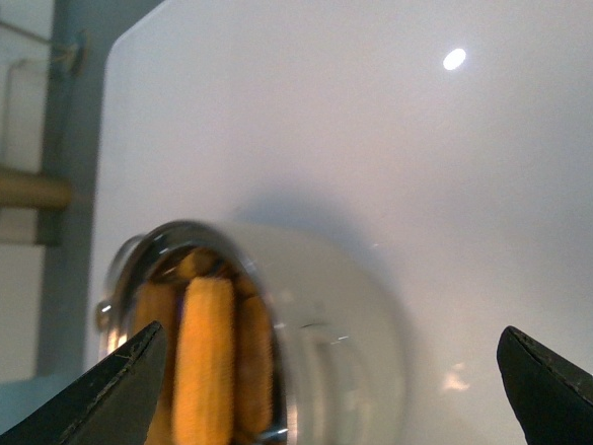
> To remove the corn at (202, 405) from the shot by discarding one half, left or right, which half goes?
Left.
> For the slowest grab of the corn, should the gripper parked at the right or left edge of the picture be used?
Right.
